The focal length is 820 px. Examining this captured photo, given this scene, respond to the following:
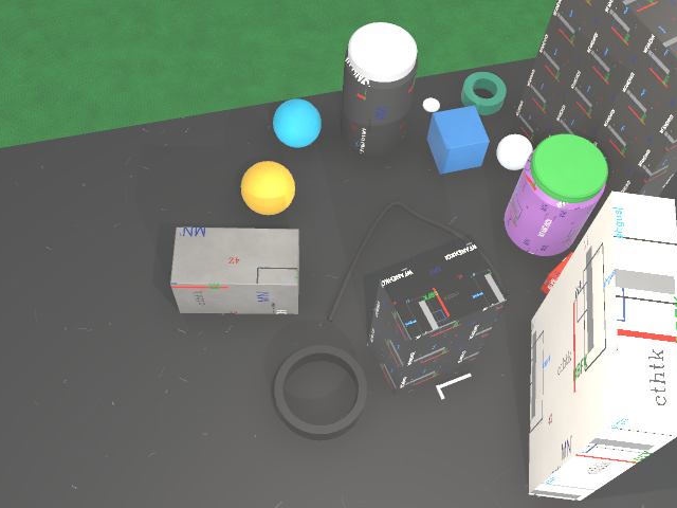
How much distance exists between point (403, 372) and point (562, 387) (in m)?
0.150

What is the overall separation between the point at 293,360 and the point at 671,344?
0.381m

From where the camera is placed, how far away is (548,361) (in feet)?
2.591

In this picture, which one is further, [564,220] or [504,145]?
[504,145]

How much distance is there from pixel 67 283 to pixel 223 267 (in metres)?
0.190

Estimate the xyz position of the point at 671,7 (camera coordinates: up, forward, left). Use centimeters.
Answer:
(22.9, 74.7, -31.0)

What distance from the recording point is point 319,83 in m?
2.105

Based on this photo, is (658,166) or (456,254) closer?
(456,254)

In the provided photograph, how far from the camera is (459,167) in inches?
38.24

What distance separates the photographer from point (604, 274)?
2.113 feet

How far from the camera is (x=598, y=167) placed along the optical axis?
2.723 ft

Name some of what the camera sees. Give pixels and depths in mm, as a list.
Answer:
- ball (268, 187): 890 mm
- box (609, 351): 606 mm

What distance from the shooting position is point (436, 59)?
2157 mm

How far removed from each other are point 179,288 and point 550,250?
40.8 centimetres

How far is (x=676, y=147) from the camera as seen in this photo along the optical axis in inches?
31.12

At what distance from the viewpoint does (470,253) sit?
2.440 ft

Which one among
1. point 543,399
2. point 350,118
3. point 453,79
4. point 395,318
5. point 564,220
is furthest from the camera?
point 453,79

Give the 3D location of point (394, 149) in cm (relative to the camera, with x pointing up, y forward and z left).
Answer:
(12.5, 97.9, -6.7)
